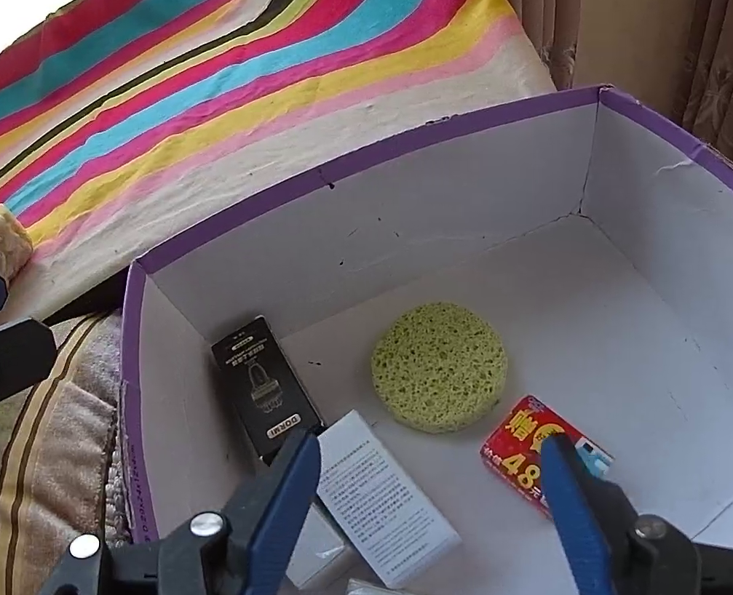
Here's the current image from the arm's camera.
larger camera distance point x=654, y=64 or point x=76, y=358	Point x=654, y=64
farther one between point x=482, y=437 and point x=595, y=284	Point x=595, y=284
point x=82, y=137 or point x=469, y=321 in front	Point x=469, y=321
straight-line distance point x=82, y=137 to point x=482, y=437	459 mm
